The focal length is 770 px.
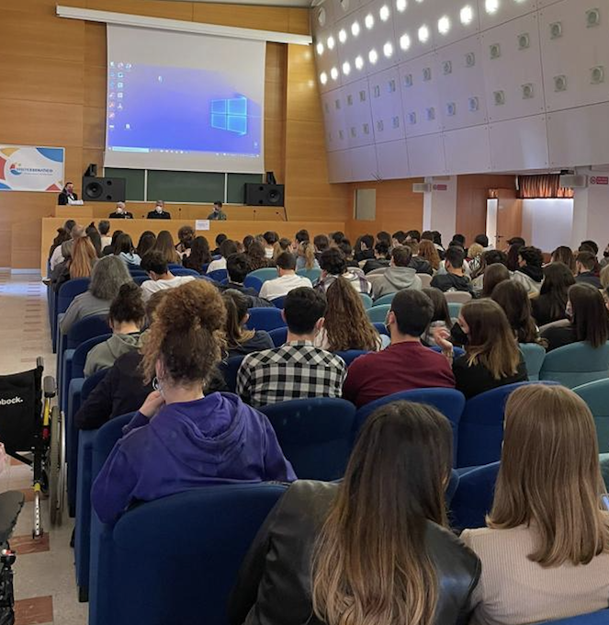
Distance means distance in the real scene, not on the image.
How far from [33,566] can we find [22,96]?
15857mm

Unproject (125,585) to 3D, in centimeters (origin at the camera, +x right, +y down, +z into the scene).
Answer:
(-50, 75, 215)

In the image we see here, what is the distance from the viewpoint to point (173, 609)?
2.17 meters

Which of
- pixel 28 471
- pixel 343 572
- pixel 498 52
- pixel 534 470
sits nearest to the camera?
pixel 343 572

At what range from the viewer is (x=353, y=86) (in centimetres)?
1709

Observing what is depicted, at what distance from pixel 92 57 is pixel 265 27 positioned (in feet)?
13.6

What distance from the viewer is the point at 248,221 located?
58.5ft

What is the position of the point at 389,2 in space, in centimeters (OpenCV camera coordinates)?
(161, -590, 1450)

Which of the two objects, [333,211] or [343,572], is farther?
[333,211]

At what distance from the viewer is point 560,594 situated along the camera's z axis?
64.1 inches

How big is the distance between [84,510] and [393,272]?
444 centimetres

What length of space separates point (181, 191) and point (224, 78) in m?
2.87

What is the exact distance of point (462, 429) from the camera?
11.9ft

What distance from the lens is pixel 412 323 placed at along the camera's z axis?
3.61 meters

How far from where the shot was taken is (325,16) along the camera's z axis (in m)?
17.5

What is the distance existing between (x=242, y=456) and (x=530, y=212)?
54.1ft

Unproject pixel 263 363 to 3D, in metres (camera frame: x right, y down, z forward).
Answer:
(-0.18, 0.23, 3.41)

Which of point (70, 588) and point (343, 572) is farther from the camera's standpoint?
point (70, 588)

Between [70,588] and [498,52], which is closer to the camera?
[70,588]

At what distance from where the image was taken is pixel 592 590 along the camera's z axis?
1646 mm

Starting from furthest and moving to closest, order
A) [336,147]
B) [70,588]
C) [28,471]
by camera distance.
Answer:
[336,147] → [28,471] → [70,588]

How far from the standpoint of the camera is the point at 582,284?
184 inches

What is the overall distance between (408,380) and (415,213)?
1525 cm
